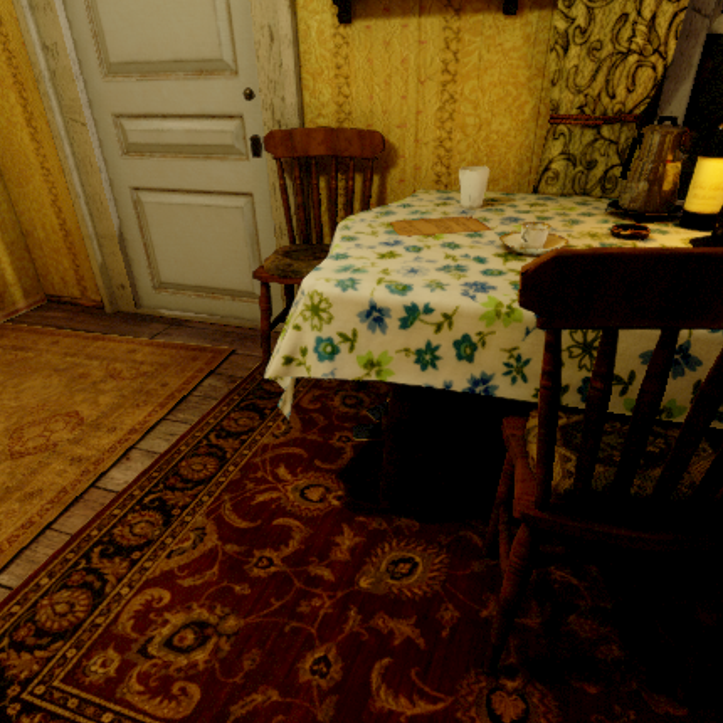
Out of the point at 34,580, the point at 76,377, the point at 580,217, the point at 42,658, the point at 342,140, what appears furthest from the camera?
the point at 76,377

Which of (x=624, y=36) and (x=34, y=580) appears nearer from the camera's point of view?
(x=34, y=580)

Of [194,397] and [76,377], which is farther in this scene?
[76,377]

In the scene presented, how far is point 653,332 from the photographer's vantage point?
1.21 m

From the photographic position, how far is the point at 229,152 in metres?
2.99

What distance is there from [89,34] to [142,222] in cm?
93

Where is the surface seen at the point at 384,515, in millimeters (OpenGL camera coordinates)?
(81, -552, -1860)

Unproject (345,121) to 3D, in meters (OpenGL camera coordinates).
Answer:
(-0.08, 1.10, -2.66)

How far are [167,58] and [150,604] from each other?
261cm

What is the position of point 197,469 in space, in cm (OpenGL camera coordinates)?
(-66, -44, -211)

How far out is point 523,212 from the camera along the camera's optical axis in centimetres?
207

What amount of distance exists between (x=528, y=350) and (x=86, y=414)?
2.08 meters

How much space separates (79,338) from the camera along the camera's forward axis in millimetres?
3256

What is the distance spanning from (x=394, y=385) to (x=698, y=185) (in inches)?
44.8

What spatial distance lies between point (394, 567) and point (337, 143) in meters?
1.88

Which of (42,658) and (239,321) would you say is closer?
(42,658)

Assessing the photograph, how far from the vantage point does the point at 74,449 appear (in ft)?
7.36

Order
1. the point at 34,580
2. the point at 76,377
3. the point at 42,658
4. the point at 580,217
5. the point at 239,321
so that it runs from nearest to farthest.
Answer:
1. the point at 42,658
2. the point at 34,580
3. the point at 580,217
4. the point at 76,377
5. the point at 239,321

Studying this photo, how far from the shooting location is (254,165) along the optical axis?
9.70 ft

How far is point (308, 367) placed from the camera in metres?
1.47

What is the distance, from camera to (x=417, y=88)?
2496mm

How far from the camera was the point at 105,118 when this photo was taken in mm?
3136

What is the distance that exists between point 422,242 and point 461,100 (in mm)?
1057
